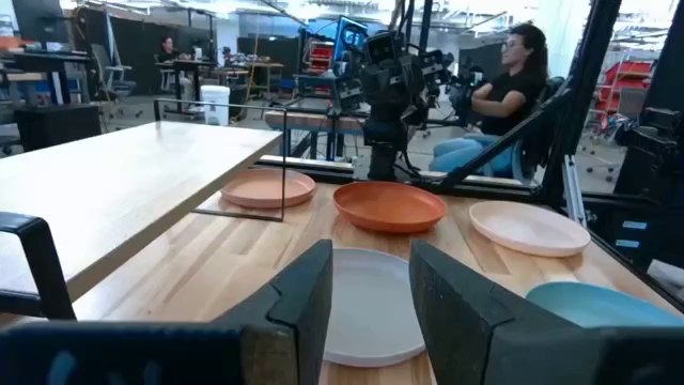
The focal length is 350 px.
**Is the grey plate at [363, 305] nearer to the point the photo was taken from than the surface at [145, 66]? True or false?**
True.

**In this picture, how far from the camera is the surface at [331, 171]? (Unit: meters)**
About 0.81 meters.

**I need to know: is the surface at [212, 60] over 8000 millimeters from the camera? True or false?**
False.

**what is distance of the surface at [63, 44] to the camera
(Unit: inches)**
That's 132 inches.

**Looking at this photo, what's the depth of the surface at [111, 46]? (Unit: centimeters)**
Somewhere near 359 centimeters.

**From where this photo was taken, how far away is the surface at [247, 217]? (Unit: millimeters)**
Maybe 572 millimeters.

